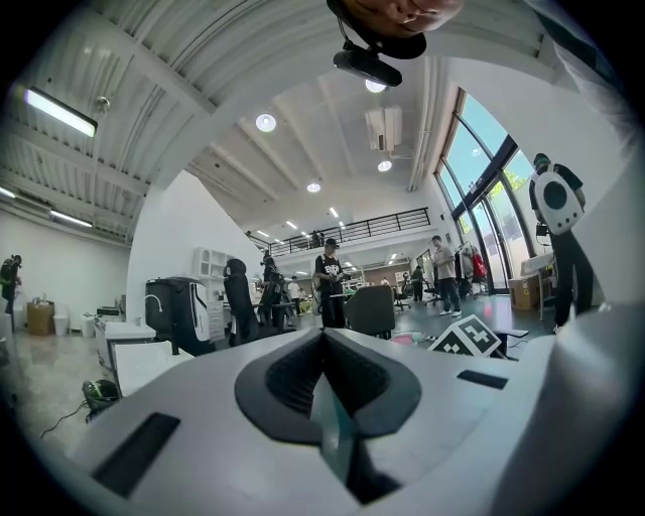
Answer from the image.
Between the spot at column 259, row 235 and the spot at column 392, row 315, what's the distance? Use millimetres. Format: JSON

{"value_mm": 7813}

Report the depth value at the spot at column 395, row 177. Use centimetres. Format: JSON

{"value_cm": 562.1}

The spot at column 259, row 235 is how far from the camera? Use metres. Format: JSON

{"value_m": 7.751}

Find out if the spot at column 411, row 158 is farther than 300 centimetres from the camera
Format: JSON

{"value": true}

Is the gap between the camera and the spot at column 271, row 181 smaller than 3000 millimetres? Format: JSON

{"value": false}

